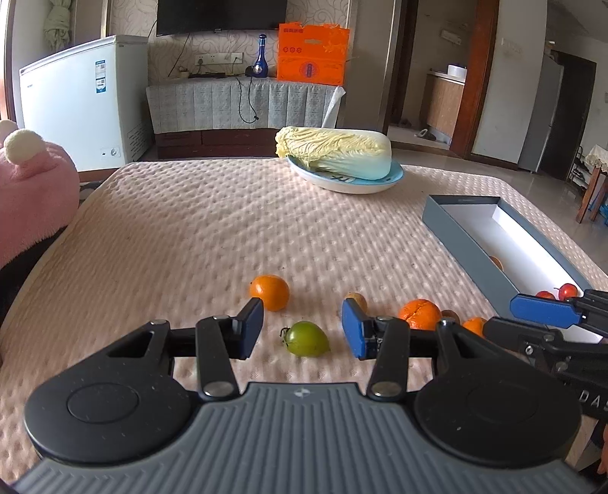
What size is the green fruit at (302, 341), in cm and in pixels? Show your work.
Actual size ≈ 3.0 cm
Endpoints: (287, 348), (324, 332)
Apparent size = √((324 − 287)² + (348 − 332)²) = 40 px
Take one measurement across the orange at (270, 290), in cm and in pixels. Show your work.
Actual size ≈ 3.5 cm
Endpoints: (255, 277), (286, 304)
Apparent size = √((286 − 255)² + (304 − 277)²) = 41 px
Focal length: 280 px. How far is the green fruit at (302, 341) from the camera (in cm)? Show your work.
Distance = focal length × actual size ÷ apparent size = 280 × 3.0 ÷ 40 = 21.0 cm
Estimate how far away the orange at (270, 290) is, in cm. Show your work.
Distance = focal length × actual size ÷ apparent size = 280 × 3.5 ÷ 41 = 23.9 cm
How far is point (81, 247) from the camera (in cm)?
27.2
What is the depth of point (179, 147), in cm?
164.6
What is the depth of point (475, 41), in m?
1.806
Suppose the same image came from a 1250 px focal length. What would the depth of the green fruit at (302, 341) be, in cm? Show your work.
Distance = focal length × actual size ÷ apparent size = 1250 × 3.0 ÷ 40 = 93.8 cm
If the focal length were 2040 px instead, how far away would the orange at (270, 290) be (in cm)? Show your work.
Distance = focal length × actual size ÷ apparent size = 2040 × 3.5 ÷ 41 = 174.1 cm
